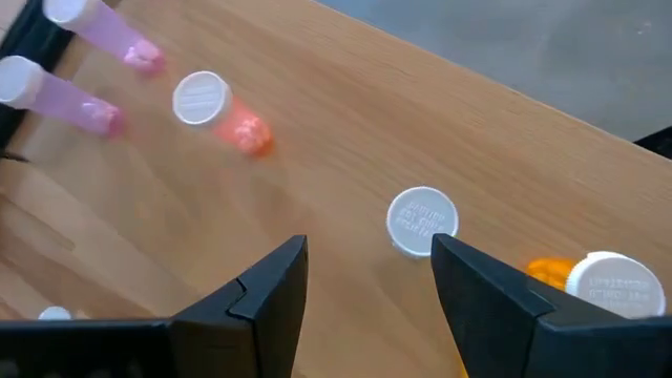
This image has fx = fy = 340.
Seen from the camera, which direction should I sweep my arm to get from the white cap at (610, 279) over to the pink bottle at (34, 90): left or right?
Left

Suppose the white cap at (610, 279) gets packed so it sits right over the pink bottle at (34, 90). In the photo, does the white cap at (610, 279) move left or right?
Left

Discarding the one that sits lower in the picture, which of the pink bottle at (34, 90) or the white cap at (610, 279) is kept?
The pink bottle

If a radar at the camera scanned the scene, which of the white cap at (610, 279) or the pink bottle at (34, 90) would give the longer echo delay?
The pink bottle

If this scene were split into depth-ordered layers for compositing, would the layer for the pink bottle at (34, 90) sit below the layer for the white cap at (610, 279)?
Yes

